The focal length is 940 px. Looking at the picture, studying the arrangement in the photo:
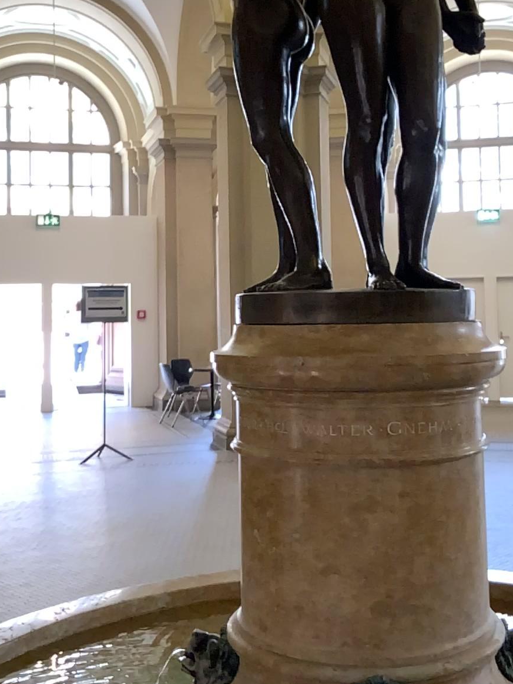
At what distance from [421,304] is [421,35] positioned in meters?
0.47

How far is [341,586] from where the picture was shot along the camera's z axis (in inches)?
61.1

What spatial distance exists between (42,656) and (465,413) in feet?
4.13

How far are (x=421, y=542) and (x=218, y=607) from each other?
43.8 inches

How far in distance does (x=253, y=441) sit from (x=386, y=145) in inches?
21.6

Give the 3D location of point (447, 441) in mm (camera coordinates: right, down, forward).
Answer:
(318, 164, 1574)

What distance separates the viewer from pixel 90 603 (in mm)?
2433

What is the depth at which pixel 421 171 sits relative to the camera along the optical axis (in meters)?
1.60

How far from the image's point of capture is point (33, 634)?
7.49 feet

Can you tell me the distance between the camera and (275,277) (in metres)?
1.67

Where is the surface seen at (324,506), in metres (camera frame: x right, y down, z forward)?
(0.11, 0.27, 1.55)

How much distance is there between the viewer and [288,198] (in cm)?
170

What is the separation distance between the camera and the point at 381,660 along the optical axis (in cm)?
155

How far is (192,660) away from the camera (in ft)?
5.77

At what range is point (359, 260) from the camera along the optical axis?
1.63 m

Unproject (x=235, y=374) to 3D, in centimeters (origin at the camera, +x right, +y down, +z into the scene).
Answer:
(-3, 6, 164)

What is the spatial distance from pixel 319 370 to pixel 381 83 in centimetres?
49
